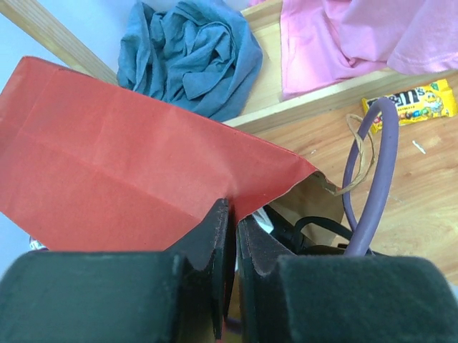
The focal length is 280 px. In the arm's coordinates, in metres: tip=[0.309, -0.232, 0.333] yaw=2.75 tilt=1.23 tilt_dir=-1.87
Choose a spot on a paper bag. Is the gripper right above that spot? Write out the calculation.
Paper bag: at (110, 168)
Going straight down, the gripper lands at: (232, 208)
Gap right in the picture ≈ -0.079 m
Gap up in the picture ≈ 0.028 m
Picture right, in the arm's axes = (cos(yaw), sin(yaw)) = (cos(2.75), sin(2.75)) = (-0.924, 0.382)
Picture up, in the arm's axes = (-sin(yaw), cos(yaw)) = (-0.382, -0.924)
Move = gap right × picture right + gap up × picture up = -0.079 × (-0.924, 0.382) + 0.028 × (-0.382, -0.924) = (0.062, -0.056) m
New position = tip + move = (0.309, -0.232) + (0.062, -0.056) = (0.371, -0.288) m
Distance to move = √(0.062² + (-0.056)²) = 0.084 m
Lined up (within 0.02 m)? 0.084 ≥ 0.02, so no
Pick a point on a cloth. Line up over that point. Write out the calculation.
Cloth: at (191, 56)
Going straight down, the gripper lands at: (232, 208)
Gap right in the picture ≈ -0.136 m
Gap up in the picture ≈ 0.313 m
Picture right, in the arm's axes = (cos(yaw), sin(yaw)) = (cos(2.75), sin(2.75)) = (-0.924, 0.382)
Picture up, in the arm's axes = (-sin(yaw), cos(yaw)) = (-0.382, -0.924)
Move = gap right × picture right + gap up × picture up = -0.136 × (-0.924, 0.382) + 0.313 × (-0.382, -0.924) = (0.006, -0.341) m
New position = tip + move = (0.309, -0.232) + (0.006, -0.341) = (0.315, -0.573) m
Distance to move = √(0.006² + (-0.341)²) = 0.341 m
Already lined up (within 0.02 m)? 0.341 ≥ 0.02, so no
